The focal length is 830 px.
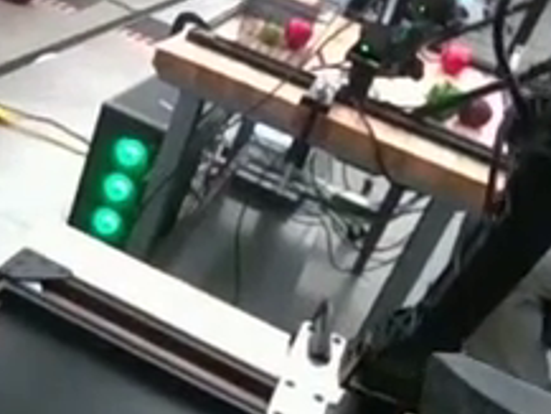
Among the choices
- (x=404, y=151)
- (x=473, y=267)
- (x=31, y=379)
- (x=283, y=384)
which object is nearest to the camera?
(x=473, y=267)

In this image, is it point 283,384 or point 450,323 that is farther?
point 283,384

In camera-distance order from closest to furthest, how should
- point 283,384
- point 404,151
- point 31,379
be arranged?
1. point 31,379
2. point 283,384
3. point 404,151

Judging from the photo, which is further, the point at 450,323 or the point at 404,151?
the point at 404,151

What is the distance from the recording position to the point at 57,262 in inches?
33.79

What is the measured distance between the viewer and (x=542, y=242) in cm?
59.0

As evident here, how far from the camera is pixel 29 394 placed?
69.3 centimetres

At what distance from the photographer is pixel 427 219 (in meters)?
1.926

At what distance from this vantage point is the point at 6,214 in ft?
8.547

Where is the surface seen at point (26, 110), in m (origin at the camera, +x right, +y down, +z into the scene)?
(-1.049, -0.407, 3.366)

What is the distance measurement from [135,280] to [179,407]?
0.645ft

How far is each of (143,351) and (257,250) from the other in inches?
75.85

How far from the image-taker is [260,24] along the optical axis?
2206mm

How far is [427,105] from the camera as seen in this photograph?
200.5 centimetres

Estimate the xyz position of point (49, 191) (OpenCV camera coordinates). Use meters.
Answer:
(-0.801, -0.054, 2.829)

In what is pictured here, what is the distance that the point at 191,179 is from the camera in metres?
2.375

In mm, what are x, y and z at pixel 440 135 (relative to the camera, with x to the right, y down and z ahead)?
(342, -149, 1863)

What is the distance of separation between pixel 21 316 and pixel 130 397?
14.1 cm

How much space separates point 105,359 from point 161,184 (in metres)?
1.409

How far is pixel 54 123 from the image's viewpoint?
11.015 feet

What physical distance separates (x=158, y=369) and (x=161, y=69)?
3.888ft

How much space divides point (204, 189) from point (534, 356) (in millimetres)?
1229
